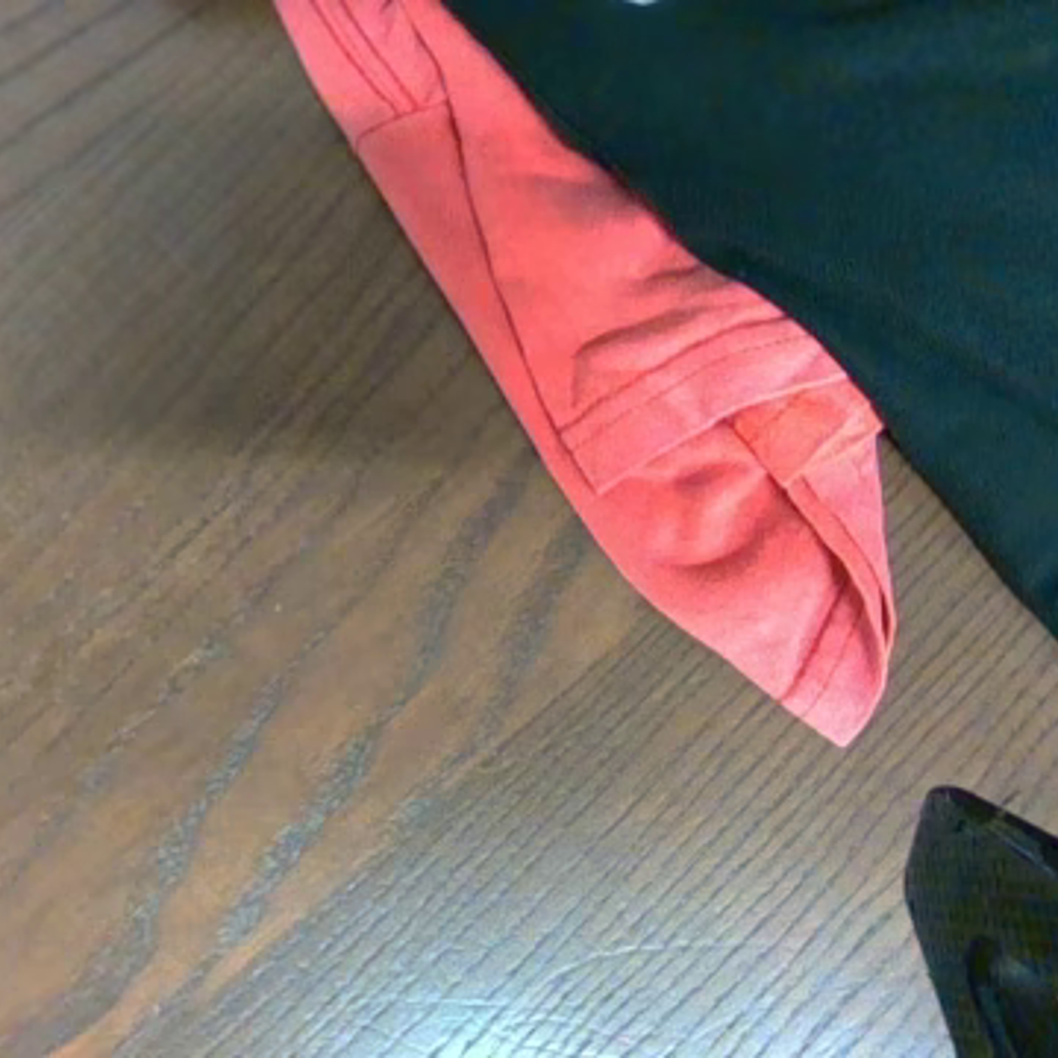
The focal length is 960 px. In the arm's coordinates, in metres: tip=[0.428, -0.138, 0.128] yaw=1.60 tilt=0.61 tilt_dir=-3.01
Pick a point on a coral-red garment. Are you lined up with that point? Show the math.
Coral-red garment: at (697, 421)
Where the gripper would land if lowered straight down: (474, 770)
Error right in the image ≈ 0.050 m
Error up in the image ≈ 0.079 m
Image right, in the arm's axes = (cos(yaw), sin(yaw)) = (cos(1.60), sin(1.60)) = (-0.029, 1.000)
Image up, in the arm's axes = (-sin(yaw), cos(yaw)) = (-1.000, -0.029)
Move = error right * image right + error up * image up = 0.050 * (-0.029, 1.000) + 0.079 * (-1.000, -0.029) = (-0.080, 0.048) m
Target = tip + move = (0.428, -0.138) + (-0.080, 0.048) = (0.348, -0.090) m
Length of the move = sqrt((-0.080)^2 + 0.048^2) = 0.093 m
Lined up (within 0.02 m)? 0.093 >= 0.02, so no
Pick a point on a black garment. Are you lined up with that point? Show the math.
Black garment: at (1038, 189)
Where the gripper would land if lowered straight down: (474, 770)
Error right in the image ≈ 0.135 m
Error up in the image ≈ 0.138 m
Image right, in the arm's axes = (cos(yaw), sin(yaw)) = (cos(1.60), sin(1.60)) = (-0.029, 1.000)
Image up, in the arm's axes = (-sin(yaw), cos(yaw)) = (-1.000, -0.029)
Move = error right * image right + error up * image up = 0.135 * (-0.029, 1.000) + 0.138 * (-1.000, -0.029) = (-0.142, 0.131) m
Target = tip + move = (0.428, -0.138) + (-0.142, 0.131) = (0.286, -0.007) m
Length of the move = sqrt((-0.142)^2 + 0.131^2) = 0.193 m
Lined up (within 0.02 m)? 0.193 >= 0.02, so no
